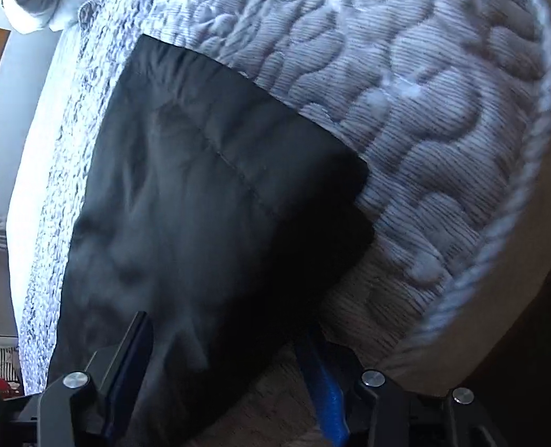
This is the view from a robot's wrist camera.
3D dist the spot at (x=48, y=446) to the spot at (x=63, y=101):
927 millimetres.
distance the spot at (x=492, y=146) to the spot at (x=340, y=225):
59 millimetres.
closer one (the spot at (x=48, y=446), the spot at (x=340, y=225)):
The spot at (x=48, y=446).
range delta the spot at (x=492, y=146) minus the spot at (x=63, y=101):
-616 millimetres.
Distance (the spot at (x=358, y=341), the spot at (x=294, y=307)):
28 millimetres.
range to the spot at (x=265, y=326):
113 millimetres.
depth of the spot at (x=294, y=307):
111 millimetres.
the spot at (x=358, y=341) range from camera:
112 millimetres.
